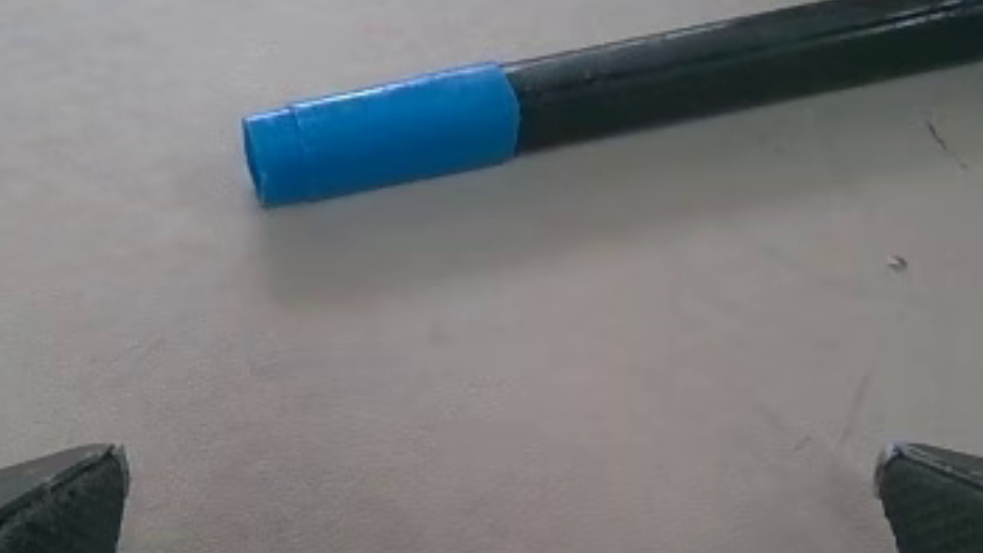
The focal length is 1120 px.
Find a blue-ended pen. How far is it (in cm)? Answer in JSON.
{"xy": [462, 119], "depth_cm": 12.9}
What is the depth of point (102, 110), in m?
0.139
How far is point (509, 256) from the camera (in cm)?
12.7
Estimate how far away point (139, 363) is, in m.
0.118
